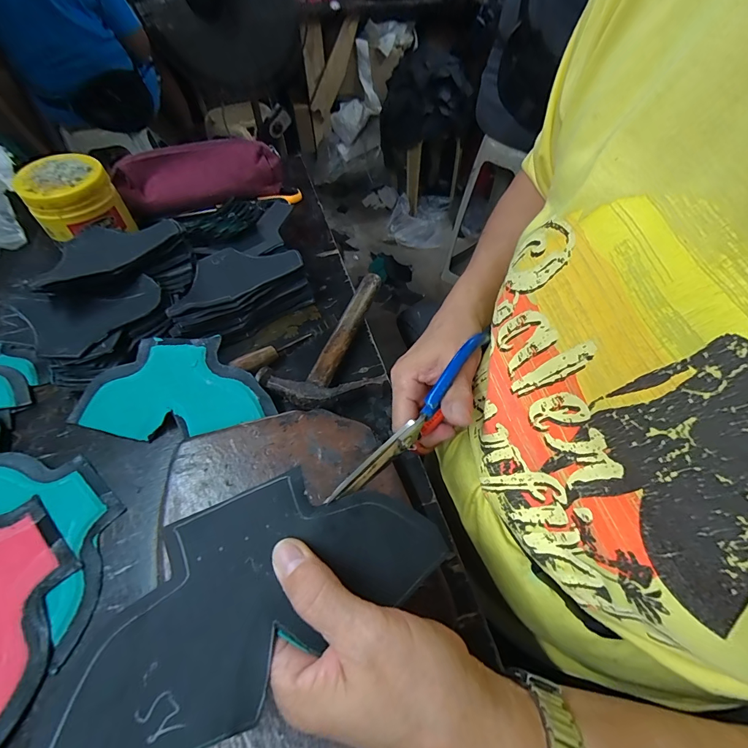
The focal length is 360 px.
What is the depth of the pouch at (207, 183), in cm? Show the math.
Endpoints: (118, 192), (280, 157)
Physical size ≈ 24.1 cm
Size in pixels = √((280 - 118)² + (192 - 157)²) = 166 px
Distance = focal length × physical size / size in pixels = 360 × 24.1 / 166 = 52.3 cm
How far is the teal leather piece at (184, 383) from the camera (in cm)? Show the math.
Endpoints: (68, 419), (269, 397)
Physical size ≈ 18.4 cm
Size in pixels = √((269 - 68)² + (419 - 397)²) = 202 px
Distance = focal length × physical size / size in pixels = 360 × 18.4 / 202 = 32.8 cm
